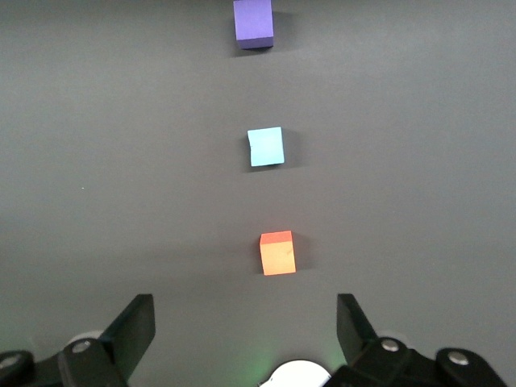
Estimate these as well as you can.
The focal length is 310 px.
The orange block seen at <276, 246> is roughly 59 millimeters across.
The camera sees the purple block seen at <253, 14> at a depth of 507 millimeters.
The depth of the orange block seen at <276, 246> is 584 millimeters.
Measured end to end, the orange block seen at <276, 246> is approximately 83 millimeters.
